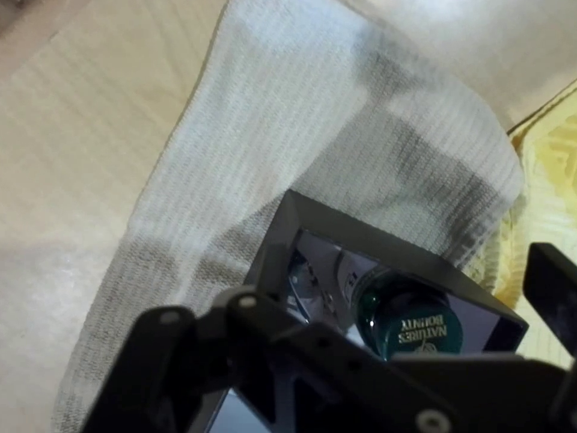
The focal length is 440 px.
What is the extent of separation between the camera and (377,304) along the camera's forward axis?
0.693 feet

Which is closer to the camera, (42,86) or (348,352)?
(348,352)

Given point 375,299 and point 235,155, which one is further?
point 235,155

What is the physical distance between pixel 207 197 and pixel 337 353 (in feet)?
0.69

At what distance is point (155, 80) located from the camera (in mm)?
273

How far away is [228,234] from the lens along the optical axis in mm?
293

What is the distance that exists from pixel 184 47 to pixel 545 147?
0.798 ft

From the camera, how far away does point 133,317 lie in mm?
308

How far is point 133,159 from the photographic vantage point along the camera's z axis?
11.18 inches

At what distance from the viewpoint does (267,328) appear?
0.10m

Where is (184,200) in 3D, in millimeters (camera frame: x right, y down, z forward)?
(-66, -10, 287)

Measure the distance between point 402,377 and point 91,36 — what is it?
0.27 metres

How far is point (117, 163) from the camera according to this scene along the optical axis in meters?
0.28

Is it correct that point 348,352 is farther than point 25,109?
No

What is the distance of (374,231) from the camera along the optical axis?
278mm

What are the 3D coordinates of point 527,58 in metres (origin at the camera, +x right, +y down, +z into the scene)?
(0.160, -0.106, 0.283)

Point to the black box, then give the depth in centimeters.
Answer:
(372, 249), 21.1 centimeters

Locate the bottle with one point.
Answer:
(420, 325)

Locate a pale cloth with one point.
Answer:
(276, 121)

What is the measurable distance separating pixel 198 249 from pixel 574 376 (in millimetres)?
246
